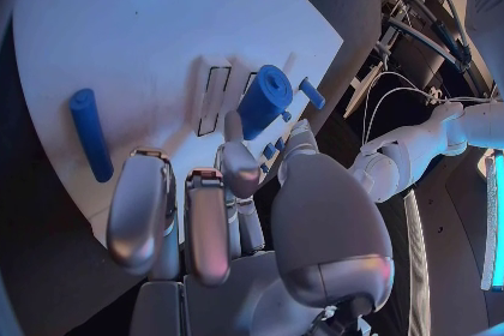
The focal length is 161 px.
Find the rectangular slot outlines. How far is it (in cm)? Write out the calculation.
Pixel: (215, 100)
Edge pixels: (204, 134), (221, 65)
Span in pixels = √((221 − 204)² + (134 − 65)²) = 71 px
True span ≈ 5.4 cm
Depth = focal length × true span / span in pixels = 161 × 5.4 / 71 = 12.2 cm
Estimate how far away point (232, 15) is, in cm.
9.3
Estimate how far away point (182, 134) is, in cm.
13.4
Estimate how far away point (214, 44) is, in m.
0.100
